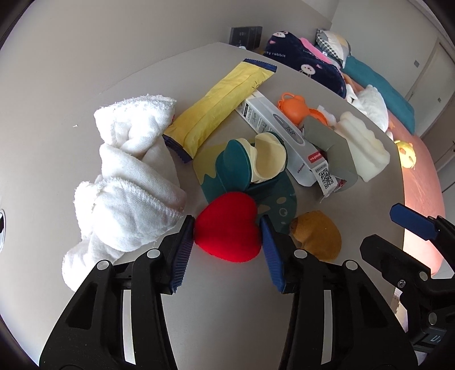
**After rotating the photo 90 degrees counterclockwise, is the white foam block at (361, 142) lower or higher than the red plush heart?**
higher

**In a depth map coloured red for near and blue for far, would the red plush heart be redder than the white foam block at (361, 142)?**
yes

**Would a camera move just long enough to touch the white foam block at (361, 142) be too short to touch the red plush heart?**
no

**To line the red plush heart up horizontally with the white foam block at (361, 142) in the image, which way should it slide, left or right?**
right

